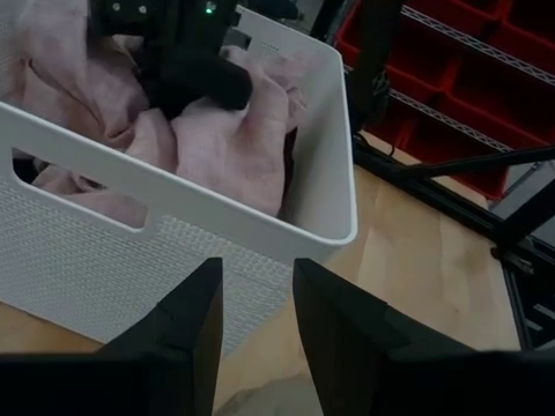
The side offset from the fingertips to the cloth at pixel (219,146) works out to 16 mm to the left.
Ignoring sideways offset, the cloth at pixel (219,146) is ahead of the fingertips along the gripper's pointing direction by 167 mm.
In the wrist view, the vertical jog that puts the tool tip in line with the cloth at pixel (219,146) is 9 mm up.
